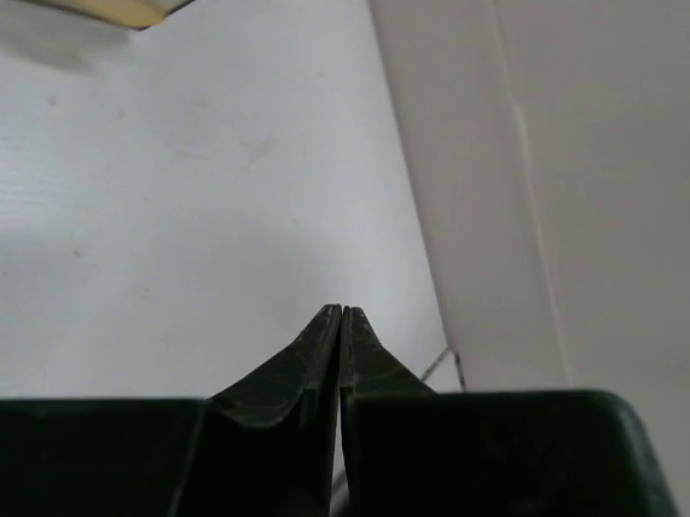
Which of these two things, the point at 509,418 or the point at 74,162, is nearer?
the point at 509,418

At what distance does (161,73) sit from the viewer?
0.261 m

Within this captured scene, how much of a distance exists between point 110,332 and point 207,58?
0.603ft

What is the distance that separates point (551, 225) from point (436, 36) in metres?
0.263

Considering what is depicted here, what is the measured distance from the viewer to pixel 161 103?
0.841 feet

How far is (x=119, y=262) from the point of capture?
21.4 cm

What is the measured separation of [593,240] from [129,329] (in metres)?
0.492

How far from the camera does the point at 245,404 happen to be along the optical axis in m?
0.075

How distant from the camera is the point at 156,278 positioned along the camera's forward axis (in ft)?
0.757

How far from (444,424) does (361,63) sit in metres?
0.561

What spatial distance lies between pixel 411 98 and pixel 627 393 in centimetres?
43.1

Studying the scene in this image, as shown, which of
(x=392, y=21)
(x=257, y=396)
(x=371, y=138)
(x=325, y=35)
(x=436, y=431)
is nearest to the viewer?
(x=436, y=431)

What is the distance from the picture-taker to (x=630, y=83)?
0.491 meters

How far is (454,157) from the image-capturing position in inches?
22.67

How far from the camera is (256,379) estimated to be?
0.088 metres

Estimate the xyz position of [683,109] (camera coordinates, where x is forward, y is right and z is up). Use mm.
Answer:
(474, 348, 154)

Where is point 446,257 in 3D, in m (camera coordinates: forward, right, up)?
(0.595, 0.129, 0.001)

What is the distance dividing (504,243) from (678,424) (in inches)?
10.76

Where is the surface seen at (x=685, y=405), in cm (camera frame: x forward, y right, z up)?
(49.8, 37.1, -16.0)

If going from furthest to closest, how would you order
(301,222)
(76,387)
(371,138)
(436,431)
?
(371,138)
(301,222)
(76,387)
(436,431)

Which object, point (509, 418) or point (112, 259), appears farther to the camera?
point (112, 259)

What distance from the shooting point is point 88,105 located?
217 mm

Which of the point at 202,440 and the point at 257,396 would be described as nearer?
the point at 202,440
